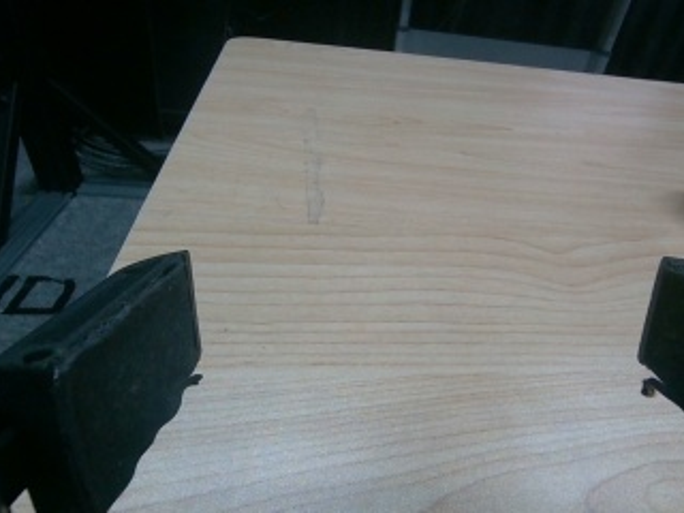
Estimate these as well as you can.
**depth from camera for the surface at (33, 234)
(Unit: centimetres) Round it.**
109 centimetres.

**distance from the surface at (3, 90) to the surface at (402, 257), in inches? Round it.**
46 inches.

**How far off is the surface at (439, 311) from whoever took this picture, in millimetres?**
185 millimetres.

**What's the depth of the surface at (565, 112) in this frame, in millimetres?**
408 millimetres.

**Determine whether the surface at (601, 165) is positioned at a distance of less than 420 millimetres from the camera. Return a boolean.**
True

